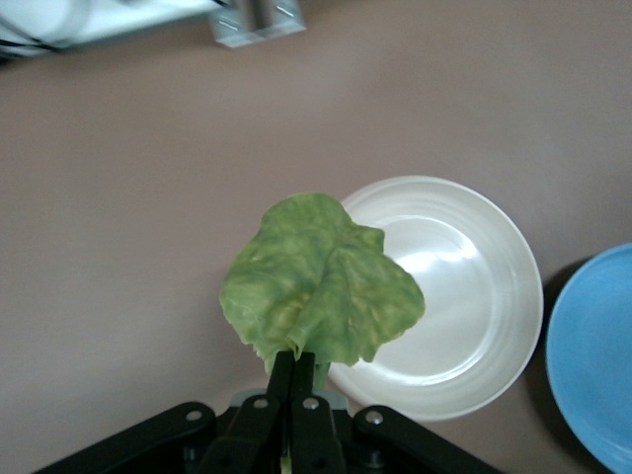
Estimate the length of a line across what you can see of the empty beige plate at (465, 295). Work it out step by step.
Actual size ~ 19.9 cm
Opposite edges: (430, 420), (448, 181)
Size in pixels = sqrt((448 - 430)**2 + (420 - 181)**2) = 240 px
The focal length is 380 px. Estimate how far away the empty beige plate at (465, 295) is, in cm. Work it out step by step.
Depth = focal length * actual size / size in pixels = 380 * 19.9 / 240 = 31.5 cm
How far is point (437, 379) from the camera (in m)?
0.322
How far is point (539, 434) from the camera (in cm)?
32.4
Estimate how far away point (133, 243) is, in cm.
34.5
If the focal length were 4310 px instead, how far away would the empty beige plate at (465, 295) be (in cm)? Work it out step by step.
Depth = focal length * actual size / size in pixels = 4310 * 19.9 / 240 = 357.4 cm
